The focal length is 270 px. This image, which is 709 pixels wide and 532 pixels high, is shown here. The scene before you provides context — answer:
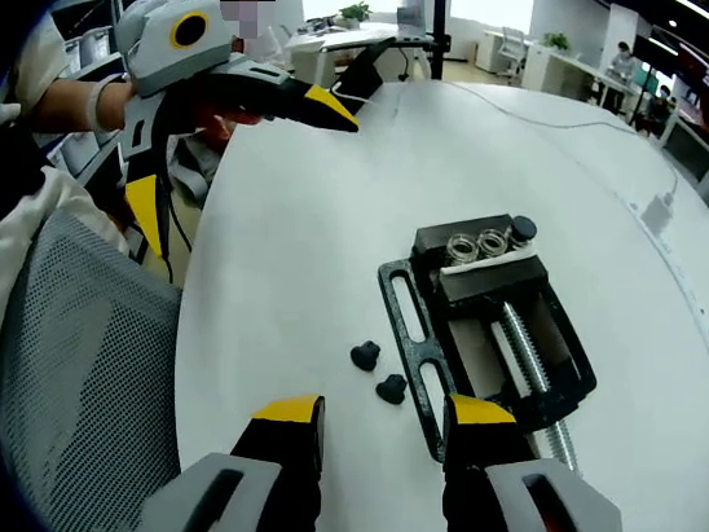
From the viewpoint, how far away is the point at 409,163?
0.31 meters

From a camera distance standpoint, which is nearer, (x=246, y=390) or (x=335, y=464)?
(x=335, y=464)

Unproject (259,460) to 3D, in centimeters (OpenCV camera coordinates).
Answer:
(-2.9, 5.6, 6.2)

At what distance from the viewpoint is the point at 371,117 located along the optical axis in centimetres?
40.4

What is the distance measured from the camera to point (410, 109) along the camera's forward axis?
0.42m

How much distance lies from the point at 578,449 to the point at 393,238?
236 mm

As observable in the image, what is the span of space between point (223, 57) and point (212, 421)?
27.0 cm

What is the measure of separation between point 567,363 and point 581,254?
0.14 metres

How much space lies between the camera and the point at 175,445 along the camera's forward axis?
0.16 metres

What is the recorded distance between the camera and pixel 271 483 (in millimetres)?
50

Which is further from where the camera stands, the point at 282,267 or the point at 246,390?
the point at 282,267

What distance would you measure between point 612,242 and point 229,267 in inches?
16.49

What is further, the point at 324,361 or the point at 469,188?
the point at 469,188

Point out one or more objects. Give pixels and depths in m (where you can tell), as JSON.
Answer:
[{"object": "vise", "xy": [403, 308], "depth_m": 0.197}, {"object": "stoppers", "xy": [362, 355], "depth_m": 0.169}, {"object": "mesh chair", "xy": [78, 368]}]

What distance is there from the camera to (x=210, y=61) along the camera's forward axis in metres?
0.14

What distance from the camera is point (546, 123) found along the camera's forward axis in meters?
0.40

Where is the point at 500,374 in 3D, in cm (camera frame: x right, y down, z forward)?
(8.6, 6.5, 13.8)

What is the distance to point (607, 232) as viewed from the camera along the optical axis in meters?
0.22
